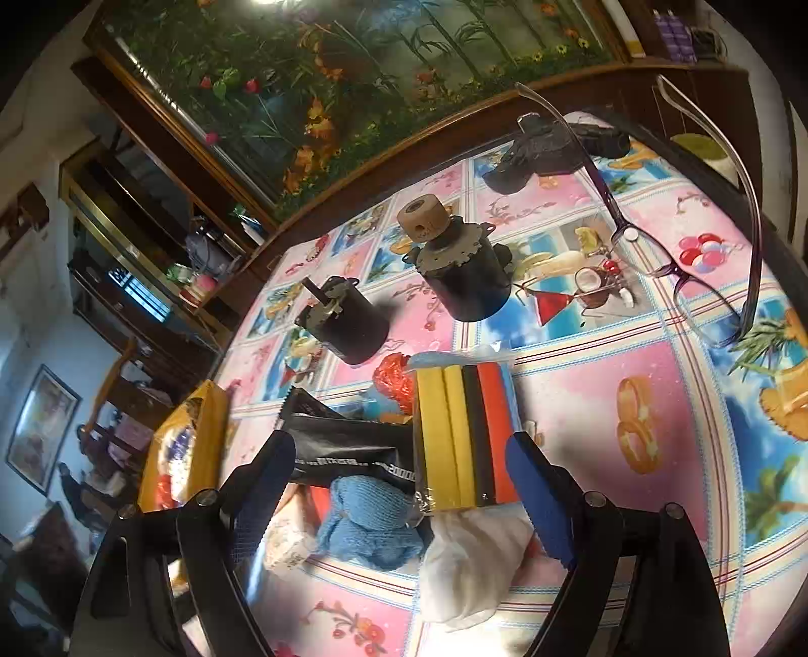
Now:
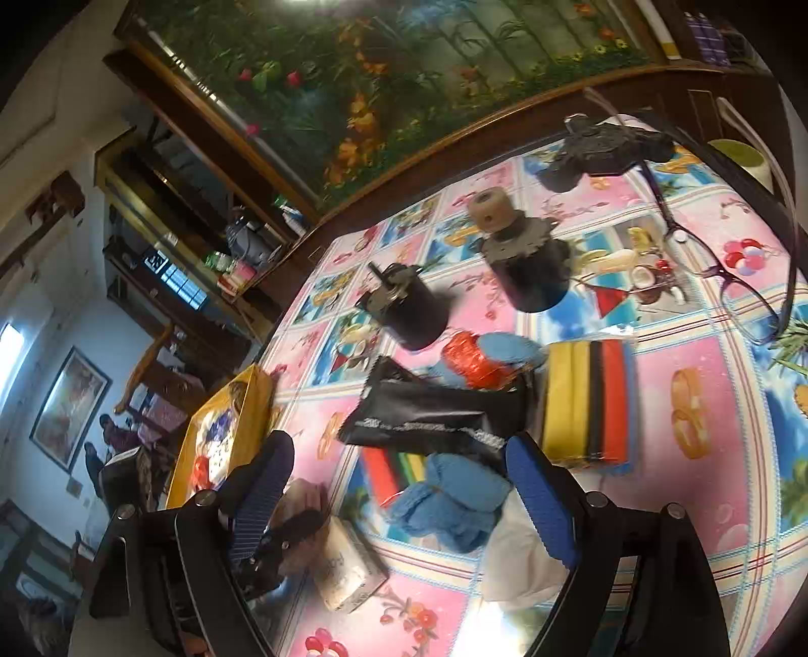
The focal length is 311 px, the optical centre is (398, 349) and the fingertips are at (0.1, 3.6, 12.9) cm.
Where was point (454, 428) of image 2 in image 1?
[367, 462]
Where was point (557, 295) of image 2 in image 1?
[497, 303]
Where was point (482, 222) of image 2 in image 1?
[413, 231]
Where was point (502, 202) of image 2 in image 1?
[434, 210]
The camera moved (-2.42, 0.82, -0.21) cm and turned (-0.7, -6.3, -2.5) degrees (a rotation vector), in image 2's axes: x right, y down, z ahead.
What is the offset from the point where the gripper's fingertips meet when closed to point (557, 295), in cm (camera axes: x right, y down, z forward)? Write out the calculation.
Same point in image 1: (497, 303)
Lens distortion: too large to triangulate
Depth by eye ≈ 21.9 cm
Right of the camera ≈ 12.5 cm
Down from the camera ≈ -4.2 cm
Offset = (right, down, depth) − fingertips = (12.5, -4.2, 21.9) − (0.1, 3.6, 12.9) = (12.4, -7.8, 9.0) cm
If I closed now, would that point be between the fingertips? no
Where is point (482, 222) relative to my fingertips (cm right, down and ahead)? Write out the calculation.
Same point in image 1: (413, 231)
Lens distortion: too large to triangulate
Depth by eye ≈ 20.8 cm
Right of the camera ≈ 6.1 cm
Down from the camera ≈ -9.3 cm
Offset = (right, down, depth) − fingertips = (6.1, -9.3, 20.8) − (0.1, 3.6, 12.9) = (6.0, -12.9, 7.9) cm
If I closed now, would that point be between the fingertips? no
